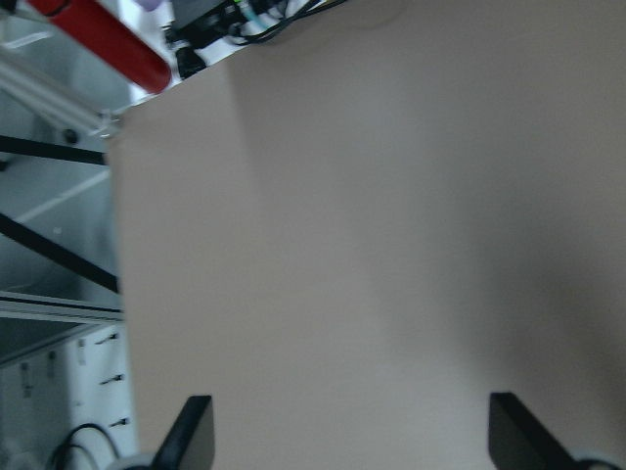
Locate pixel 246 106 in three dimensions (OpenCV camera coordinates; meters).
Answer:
(-0.094, -0.186, 0.645)

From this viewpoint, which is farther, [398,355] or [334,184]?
[334,184]

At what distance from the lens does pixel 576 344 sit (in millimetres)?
428

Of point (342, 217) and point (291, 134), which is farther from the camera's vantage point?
point (291, 134)

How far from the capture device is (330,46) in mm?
614

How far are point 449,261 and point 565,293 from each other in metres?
0.12

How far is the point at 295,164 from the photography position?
1.939ft

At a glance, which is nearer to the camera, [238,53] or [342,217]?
[342,217]

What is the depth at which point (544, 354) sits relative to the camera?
438 millimetres

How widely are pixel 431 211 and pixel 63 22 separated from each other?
0.53 m

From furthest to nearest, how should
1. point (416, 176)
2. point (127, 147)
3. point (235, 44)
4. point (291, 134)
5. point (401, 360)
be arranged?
point (127, 147), point (235, 44), point (291, 134), point (416, 176), point (401, 360)

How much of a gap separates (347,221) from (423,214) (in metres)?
0.09

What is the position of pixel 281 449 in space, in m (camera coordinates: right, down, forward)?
(-0.037, 0.241, 0.517)

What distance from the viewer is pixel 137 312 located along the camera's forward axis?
25.21 inches

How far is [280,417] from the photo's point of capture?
52.8 centimetres

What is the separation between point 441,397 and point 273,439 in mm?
199

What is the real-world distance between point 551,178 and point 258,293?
35.9 centimetres

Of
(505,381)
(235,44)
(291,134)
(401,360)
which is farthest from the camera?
(235,44)

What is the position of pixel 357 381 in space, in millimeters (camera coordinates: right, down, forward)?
(49, 160, 505)

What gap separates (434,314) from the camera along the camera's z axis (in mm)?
492

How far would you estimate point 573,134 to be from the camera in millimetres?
483

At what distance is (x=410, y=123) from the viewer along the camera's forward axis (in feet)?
1.81

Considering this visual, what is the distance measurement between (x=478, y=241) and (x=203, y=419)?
422 millimetres
